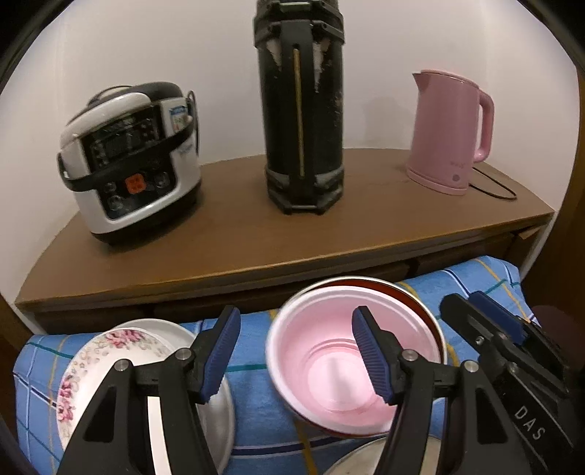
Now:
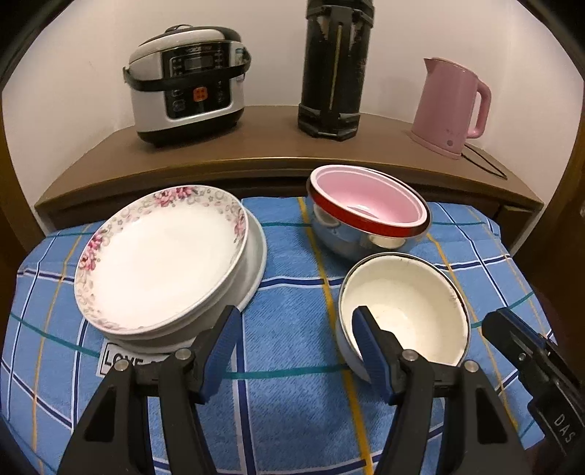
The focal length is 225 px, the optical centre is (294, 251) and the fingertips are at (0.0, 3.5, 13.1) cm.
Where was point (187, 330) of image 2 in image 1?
out of view
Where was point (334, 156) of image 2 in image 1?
[311, 253]
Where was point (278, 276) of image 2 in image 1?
[251, 444]
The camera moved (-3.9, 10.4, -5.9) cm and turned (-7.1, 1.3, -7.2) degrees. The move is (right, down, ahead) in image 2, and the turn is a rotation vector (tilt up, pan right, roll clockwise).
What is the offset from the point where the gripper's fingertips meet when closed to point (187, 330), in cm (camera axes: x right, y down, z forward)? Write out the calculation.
Same point in image 1: out of view, so can't triangulate
Estimated depth ≈ 14.3 cm
Right of the camera ≈ -7.7 cm
Down from the camera ≈ 5.8 cm
Offset = (right, down, depth) − fingertips = (-7.7, 5.8, 14.3) − (0.0, 3.5, 13.1) = (-7.7, 2.3, 1.2) cm
Between the fingers? no
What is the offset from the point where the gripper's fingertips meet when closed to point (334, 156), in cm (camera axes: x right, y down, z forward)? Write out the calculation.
Same point in image 1: (311, 253)
Lens distortion: too large to triangulate
Estimated depth ≈ 28.5 cm
Right of the camera ≈ 5.5 cm
Down from the camera ≈ -12.9 cm
Offset = (right, down, depth) − fingertips = (5.5, -12.9, 28.5) − (0.0, 3.5, 13.1) = (5.5, -16.4, 15.4) cm
Between the fingers? no
